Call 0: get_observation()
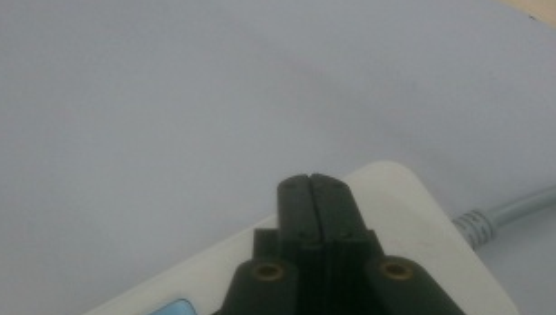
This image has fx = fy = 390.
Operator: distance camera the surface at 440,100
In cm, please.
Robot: 18.1
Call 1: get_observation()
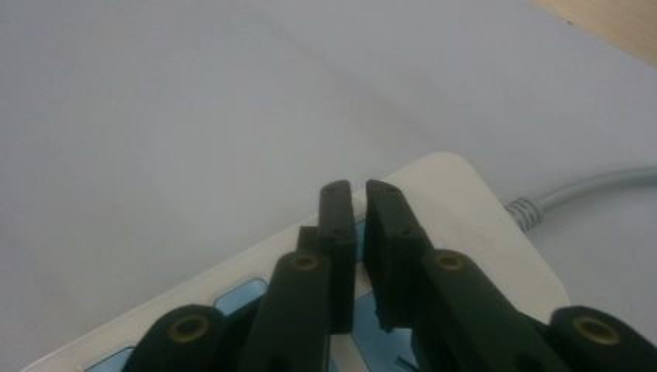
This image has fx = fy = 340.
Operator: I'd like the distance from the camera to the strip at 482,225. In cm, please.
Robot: 11.5
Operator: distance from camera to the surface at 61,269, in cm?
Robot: 13.8
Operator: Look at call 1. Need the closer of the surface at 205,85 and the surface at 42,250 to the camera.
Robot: surface at 42,250
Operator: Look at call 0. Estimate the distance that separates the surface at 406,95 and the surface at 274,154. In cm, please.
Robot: 6.8
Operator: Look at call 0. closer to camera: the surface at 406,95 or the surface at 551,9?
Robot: surface at 406,95
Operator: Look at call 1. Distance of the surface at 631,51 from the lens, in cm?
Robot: 20.2
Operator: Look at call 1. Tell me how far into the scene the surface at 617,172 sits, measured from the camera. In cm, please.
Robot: 14.8
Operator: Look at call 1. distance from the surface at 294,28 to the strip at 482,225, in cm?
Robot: 14.0
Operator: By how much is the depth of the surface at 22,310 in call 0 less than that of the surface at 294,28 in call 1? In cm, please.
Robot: 4.2
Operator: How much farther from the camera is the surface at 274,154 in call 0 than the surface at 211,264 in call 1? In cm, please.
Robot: 3.0
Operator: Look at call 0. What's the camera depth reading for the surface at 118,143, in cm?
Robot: 17.2
